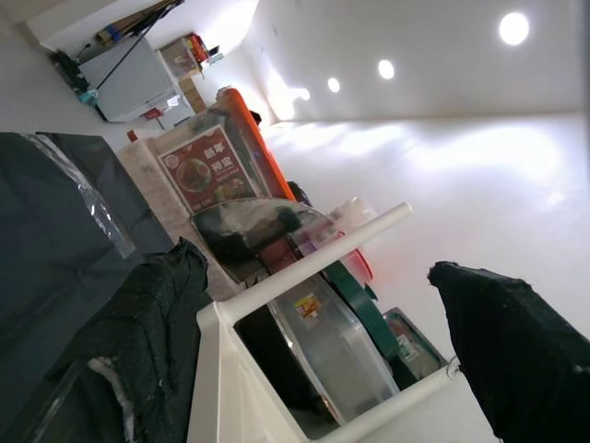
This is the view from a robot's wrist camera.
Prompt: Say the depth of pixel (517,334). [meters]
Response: about 0.073 meters

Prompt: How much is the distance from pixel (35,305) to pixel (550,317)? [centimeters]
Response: about 31.7 centimeters

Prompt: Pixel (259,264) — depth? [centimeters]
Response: about 121.0 centimeters

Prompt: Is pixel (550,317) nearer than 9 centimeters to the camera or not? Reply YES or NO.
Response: YES

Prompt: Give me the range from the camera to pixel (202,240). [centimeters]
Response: about 102.8 centimeters

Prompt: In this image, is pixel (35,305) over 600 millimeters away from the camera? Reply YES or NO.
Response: NO

